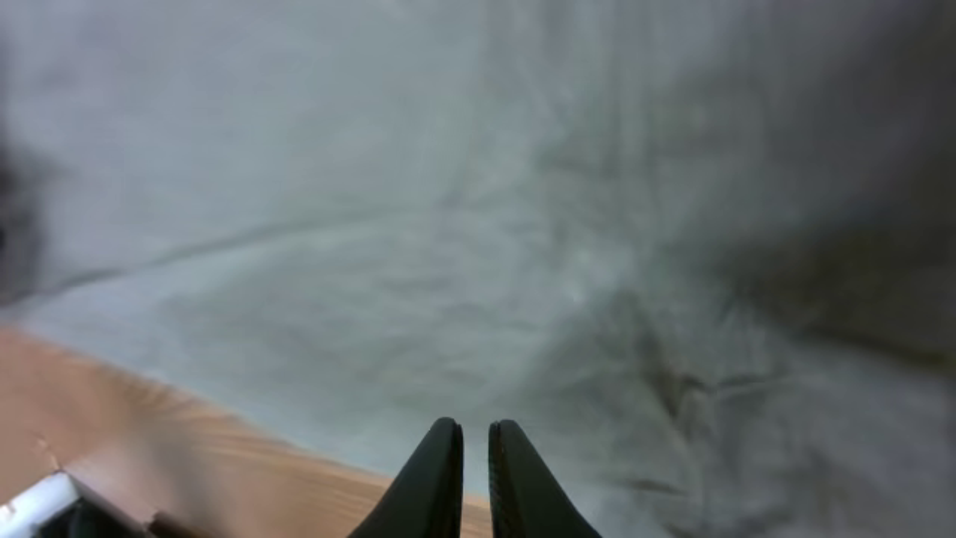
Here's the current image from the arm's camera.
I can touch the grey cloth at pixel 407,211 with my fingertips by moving 1.0 in to the left, 0.7 in up and 3.8 in forward.
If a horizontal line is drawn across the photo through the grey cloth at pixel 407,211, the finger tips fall below it.
